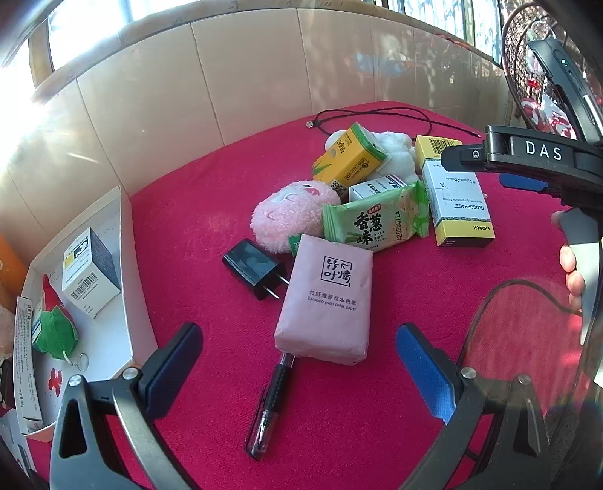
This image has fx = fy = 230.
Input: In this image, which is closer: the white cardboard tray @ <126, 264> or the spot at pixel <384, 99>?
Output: The white cardboard tray @ <126, 264>.
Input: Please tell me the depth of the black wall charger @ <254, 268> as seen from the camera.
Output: 16.2 cm.
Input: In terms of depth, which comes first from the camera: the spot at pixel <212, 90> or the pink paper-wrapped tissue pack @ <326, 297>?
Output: The pink paper-wrapped tissue pack @ <326, 297>.
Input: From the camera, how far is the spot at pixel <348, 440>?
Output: 9.7 cm.
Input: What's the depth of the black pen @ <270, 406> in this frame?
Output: 11.1 cm.
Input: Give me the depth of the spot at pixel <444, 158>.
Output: 13.5 cm.
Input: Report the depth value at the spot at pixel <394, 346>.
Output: 13.0 cm.
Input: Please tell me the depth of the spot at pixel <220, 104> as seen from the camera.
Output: 31.9 cm.
